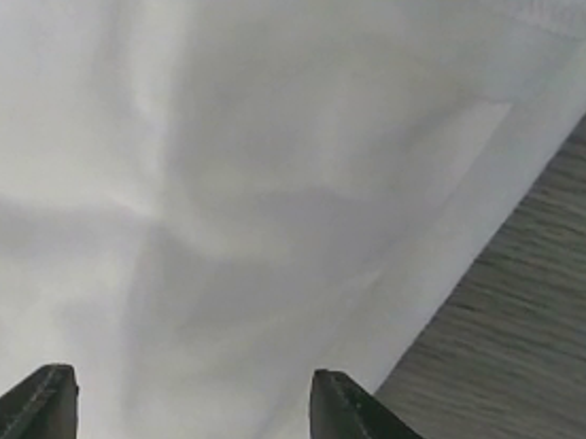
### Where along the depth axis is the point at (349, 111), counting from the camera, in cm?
Around 15.9 centimeters.

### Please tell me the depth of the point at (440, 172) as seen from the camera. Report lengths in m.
Around 0.161 meters.

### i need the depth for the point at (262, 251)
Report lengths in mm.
Around 168 millimeters.

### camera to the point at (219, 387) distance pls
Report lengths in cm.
Around 17.8 centimeters.

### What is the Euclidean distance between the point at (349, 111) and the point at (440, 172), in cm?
Around 2.1 centimeters.

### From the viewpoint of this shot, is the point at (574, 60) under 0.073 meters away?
No.

